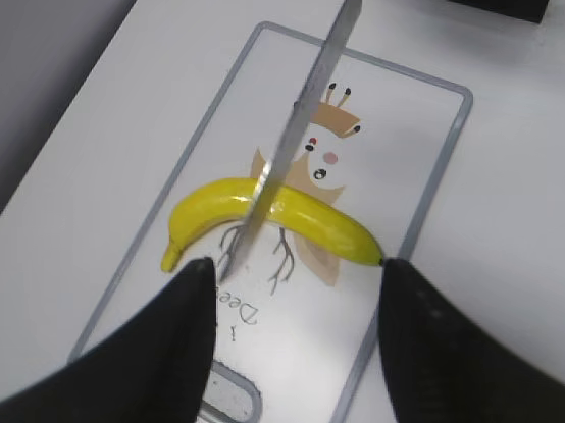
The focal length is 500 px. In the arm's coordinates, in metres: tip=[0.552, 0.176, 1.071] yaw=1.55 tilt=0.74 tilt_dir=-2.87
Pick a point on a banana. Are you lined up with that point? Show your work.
Banana: pixel (222, 201)
Spot straight below the gripper: (386, 332)
Offset right in the image ≈ -0.123 m
Offset up in the image ≈ 0.099 m
Image right, in the arm's axes = (cos(yaw), sin(yaw)) = (cos(1.55), sin(1.55)) = (0.021, 1.000)
Image up, in the arm's axes = (-sin(yaw), cos(yaw)) = (-1.000, 0.021)
Move = offset right * image right + offset up * image up = -0.123 * (0.021, 1.000) + 0.099 * (-1.000, 0.021) = (-0.102, -0.121) m
Goal = tip + move = (0.552, 0.176) + (-0.102, -0.121) = (0.450, 0.055) m
Length of the move = sqrt((-0.102)^2 + (-0.121)^2) = 0.158 m
Lined up (within 0.02 m)? 0.158 >= 0.02, so no
